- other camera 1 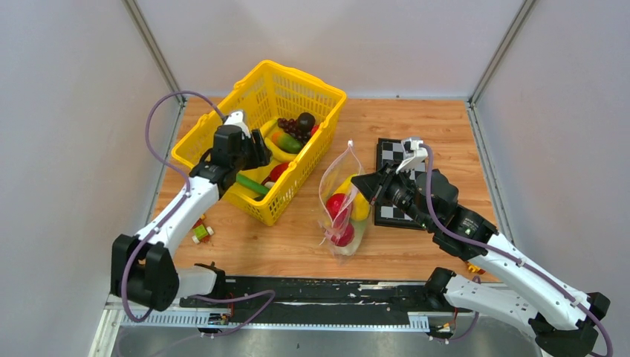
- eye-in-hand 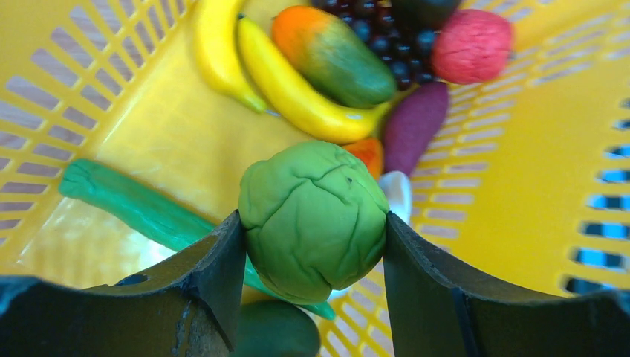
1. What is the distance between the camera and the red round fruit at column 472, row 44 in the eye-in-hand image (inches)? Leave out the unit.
10
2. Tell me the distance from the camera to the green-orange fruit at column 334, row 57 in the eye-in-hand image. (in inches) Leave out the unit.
11
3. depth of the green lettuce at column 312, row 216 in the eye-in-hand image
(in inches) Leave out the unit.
5
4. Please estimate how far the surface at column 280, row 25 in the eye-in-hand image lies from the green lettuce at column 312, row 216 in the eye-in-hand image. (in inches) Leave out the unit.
8
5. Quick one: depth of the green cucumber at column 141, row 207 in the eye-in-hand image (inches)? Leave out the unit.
9
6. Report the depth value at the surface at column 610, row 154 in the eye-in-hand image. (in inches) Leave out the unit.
7
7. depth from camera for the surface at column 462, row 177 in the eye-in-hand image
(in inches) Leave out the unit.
10
